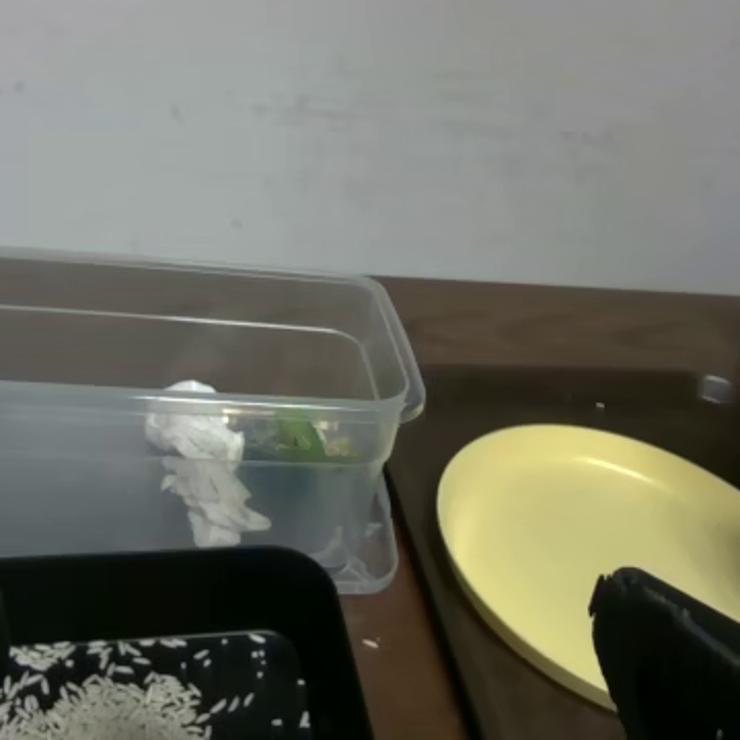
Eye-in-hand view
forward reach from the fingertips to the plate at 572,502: 22.6 cm.
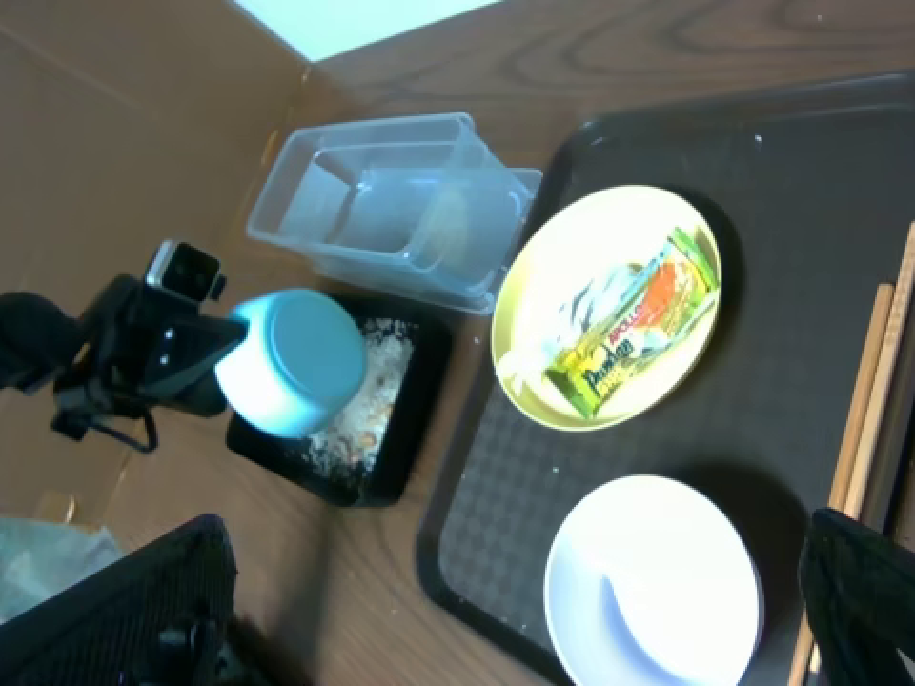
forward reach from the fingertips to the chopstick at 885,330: 22.6 cm.
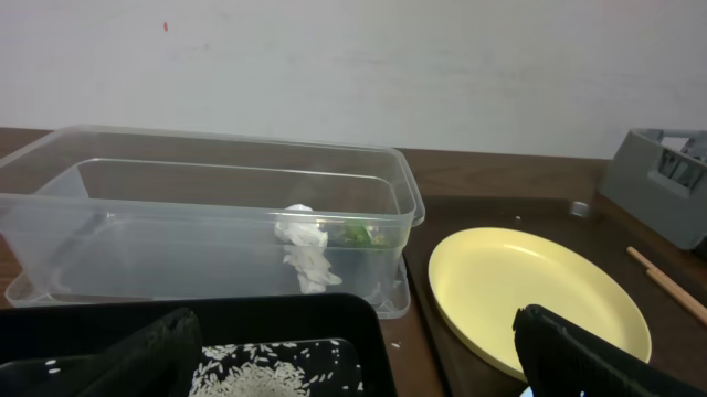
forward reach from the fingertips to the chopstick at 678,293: 20.9 cm.
